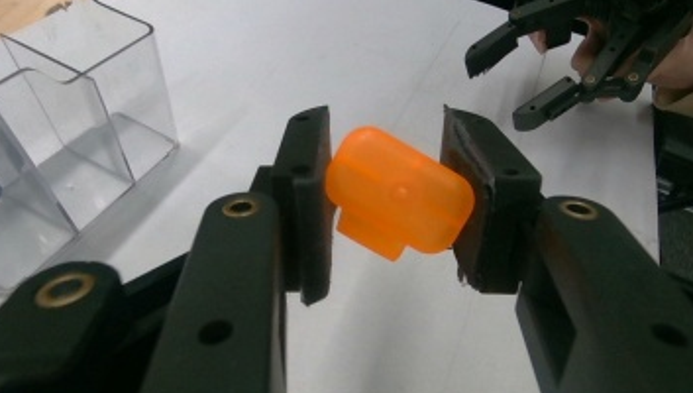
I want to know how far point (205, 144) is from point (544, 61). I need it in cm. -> 32.8 cm
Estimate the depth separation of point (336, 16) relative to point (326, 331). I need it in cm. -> 18.9 cm
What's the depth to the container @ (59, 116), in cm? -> 18.9 cm
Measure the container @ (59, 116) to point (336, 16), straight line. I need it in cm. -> 28.7 cm
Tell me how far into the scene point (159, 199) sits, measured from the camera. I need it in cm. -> 25.8 cm
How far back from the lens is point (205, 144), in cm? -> 28.9 cm
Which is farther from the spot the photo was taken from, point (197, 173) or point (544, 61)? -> Point (544, 61)
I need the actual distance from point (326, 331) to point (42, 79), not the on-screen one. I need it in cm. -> 17.0 cm
